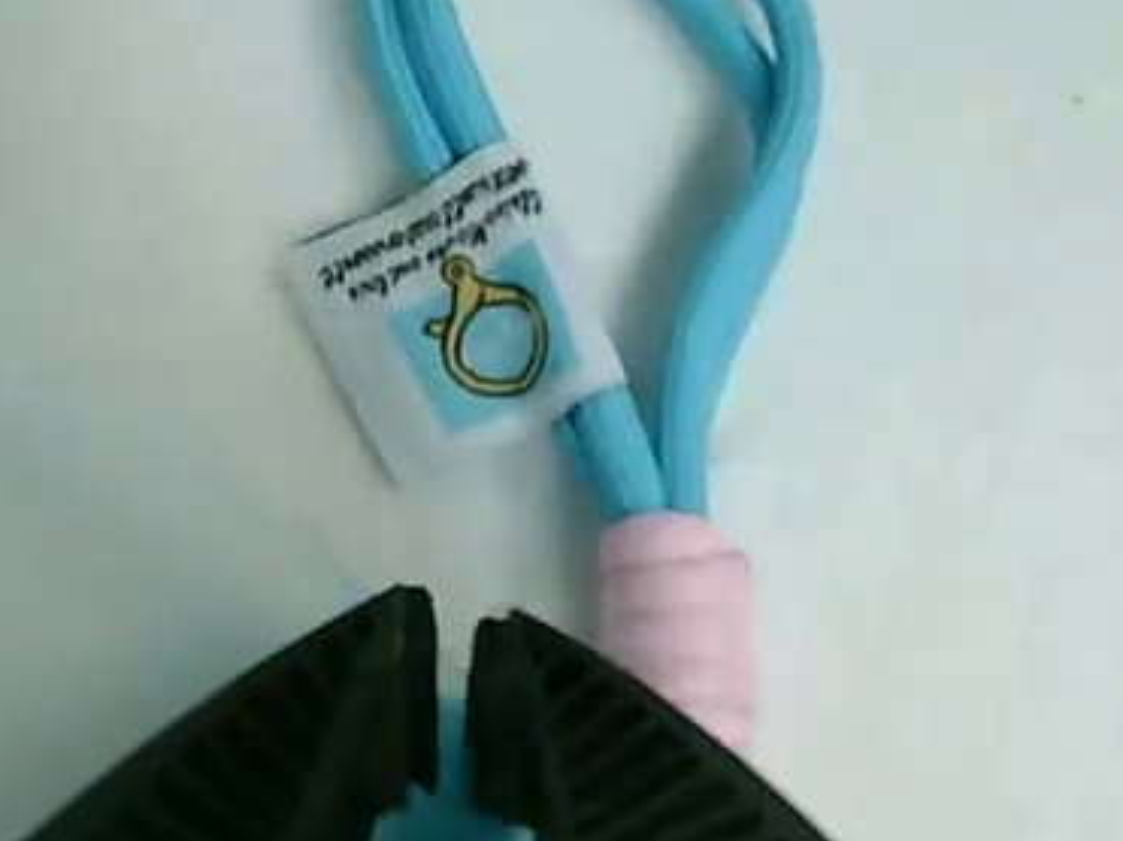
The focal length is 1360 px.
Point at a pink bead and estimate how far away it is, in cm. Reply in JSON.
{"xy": [676, 585], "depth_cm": 15.0}
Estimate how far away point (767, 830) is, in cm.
10.1
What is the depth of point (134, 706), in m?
0.14
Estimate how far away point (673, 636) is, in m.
0.15
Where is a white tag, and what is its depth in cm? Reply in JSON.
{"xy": [461, 337], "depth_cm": 15.5}
